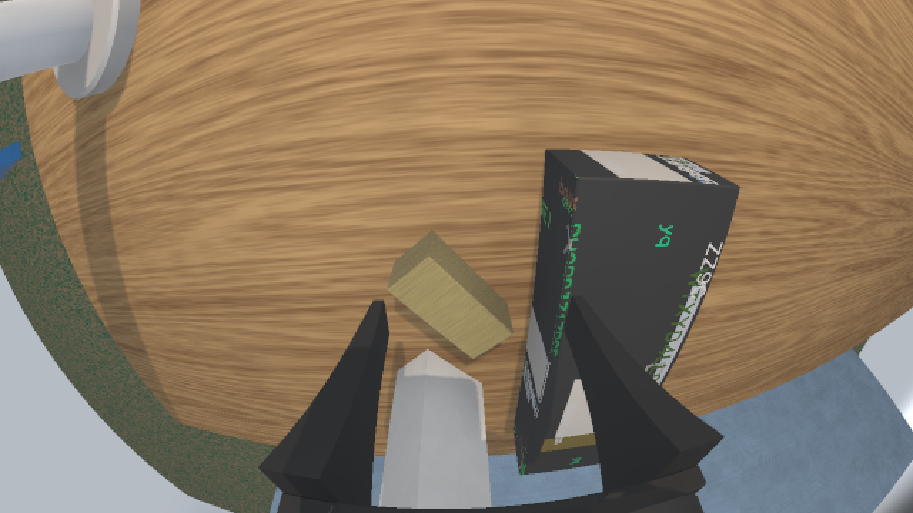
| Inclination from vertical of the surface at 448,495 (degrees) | 0° |
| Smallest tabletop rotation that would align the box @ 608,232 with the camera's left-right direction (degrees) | 88° |
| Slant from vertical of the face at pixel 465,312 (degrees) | 90° |
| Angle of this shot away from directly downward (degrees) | 30° |
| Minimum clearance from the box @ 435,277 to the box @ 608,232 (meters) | 0.014 m |
